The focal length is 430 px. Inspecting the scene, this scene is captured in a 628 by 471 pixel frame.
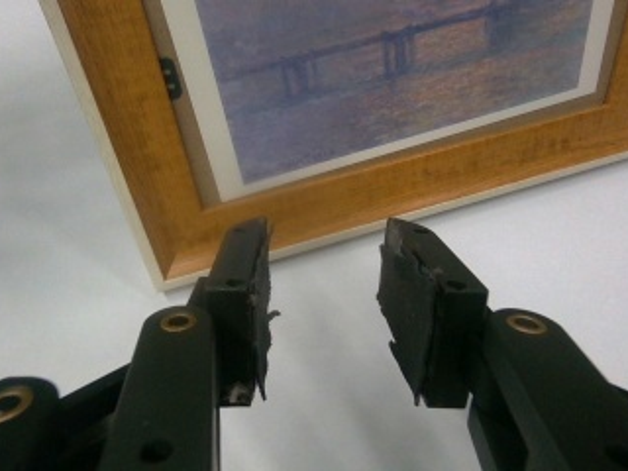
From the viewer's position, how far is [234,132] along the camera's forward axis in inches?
6.35

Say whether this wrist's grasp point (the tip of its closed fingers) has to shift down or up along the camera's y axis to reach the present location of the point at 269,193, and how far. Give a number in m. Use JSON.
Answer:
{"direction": "up", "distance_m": 0.024}

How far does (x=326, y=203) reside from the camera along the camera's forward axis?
0.617ft

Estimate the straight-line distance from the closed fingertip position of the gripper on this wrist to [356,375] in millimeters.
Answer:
67

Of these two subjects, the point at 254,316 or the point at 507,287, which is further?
the point at 507,287

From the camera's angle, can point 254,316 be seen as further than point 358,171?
No

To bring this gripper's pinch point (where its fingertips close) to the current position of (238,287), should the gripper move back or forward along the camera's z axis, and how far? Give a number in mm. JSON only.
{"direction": "back", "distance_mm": 38}

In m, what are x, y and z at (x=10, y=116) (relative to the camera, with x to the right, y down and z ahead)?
(-0.184, -0.072, 0.245)

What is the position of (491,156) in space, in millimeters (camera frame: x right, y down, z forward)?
(81, -37, 202)

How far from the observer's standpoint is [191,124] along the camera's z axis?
156mm

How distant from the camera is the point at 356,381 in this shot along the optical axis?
6.25 inches

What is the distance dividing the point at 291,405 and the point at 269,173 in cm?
8.9

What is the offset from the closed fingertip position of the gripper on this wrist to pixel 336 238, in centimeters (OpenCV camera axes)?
(0.9, -0.5, 8.1)

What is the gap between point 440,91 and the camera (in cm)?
17.8

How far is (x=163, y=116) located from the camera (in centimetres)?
15.0

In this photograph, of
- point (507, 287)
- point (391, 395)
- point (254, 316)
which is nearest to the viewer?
point (254, 316)

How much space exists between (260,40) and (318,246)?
8.9 cm

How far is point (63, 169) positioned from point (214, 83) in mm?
123

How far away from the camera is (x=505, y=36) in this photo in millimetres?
174

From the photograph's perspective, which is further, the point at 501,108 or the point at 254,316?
the point at 501,108

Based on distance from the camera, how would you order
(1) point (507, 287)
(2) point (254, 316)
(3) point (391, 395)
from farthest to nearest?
(1) point (507, 287)
(3) point (391, 395)
(2) point (254, 316)

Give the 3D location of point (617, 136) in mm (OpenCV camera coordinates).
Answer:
(148, -49, 218)

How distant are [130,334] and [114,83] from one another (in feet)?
0.314

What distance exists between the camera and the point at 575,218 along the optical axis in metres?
0.207

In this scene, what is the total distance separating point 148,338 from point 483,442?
0.182 feet

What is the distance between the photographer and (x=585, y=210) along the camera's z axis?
21.0 cm
